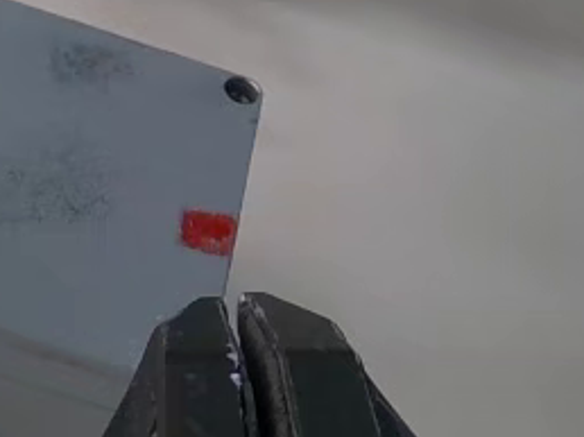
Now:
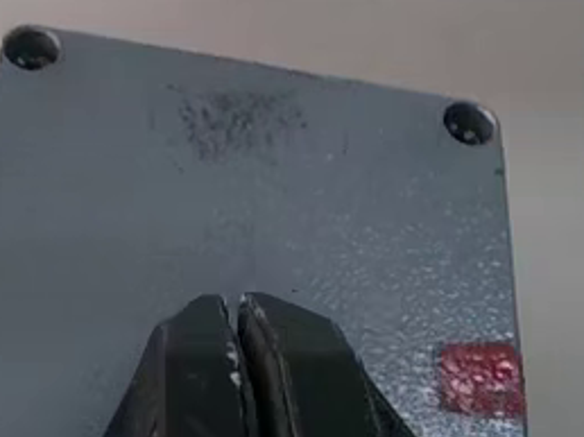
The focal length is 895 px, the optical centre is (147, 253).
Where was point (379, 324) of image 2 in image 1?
[156, 192]
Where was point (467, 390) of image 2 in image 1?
[197, 237]
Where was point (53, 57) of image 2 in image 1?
out of view
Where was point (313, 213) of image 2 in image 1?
[129, 124]
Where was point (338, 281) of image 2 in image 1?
[136, 165]
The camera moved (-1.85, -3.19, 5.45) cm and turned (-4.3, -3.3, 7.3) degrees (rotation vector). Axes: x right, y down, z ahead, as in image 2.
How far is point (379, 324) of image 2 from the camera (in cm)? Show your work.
In image 1: (156, 192)
Lens distortion: small
With the camera's turn undone = (156, 192) rotated by (4.3, 3.3, -7.3) degrees = (196, 120)
Parallax in y = 120 - 324 = -204 px
Pixels from centre = 120 - 253 = -133 px
Depth = (focal length * move down - pixels from centre * move ahead) / parallax = (895 * (-3.19) - (-133) * 5.45) / (-204) = (-2855.05 - (-724.85)) / (-204) = -2130.2 / (-204) = 10.4 cm
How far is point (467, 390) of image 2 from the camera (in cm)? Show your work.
In image 1: (197, 237)
Lens distortion: small
With the camera's turn undone = (197, 237) rotated by (4.3, 3.3, -7.3) degrees = (242, 160)
Parallax in y = 160 - 390 = -230 px
Pixels from centre = 160 - 253 = -93 px
Depth = (focal length * move down - pixels from centre * move ahead) / parallax = (895 * (-3.19) - (-93) * 5.45) / (-230) = (-2855.05 - (-506.85)) / (-230) = -2348.2 / (-230) = 10.2 cm
